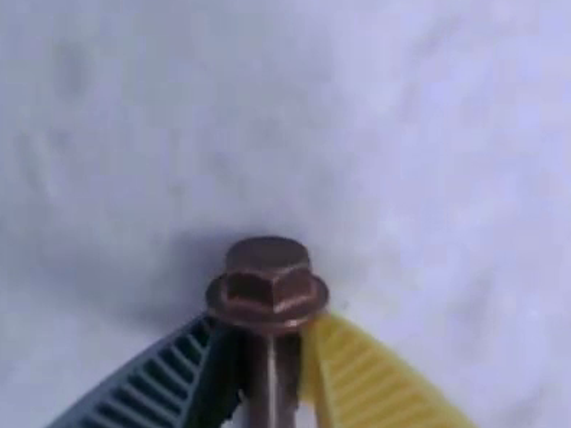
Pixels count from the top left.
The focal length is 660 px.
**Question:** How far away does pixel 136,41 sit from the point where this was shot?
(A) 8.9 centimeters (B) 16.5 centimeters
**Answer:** A

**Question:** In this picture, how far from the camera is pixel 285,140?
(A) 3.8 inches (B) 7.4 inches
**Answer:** A

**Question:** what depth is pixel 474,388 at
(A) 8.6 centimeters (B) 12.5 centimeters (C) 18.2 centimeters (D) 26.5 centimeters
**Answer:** B

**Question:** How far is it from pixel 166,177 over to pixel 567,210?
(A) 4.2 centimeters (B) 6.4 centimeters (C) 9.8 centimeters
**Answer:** B

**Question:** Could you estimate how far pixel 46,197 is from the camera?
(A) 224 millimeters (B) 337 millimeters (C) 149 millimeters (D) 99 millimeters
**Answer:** D

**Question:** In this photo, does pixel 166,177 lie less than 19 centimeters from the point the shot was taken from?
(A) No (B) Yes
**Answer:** B

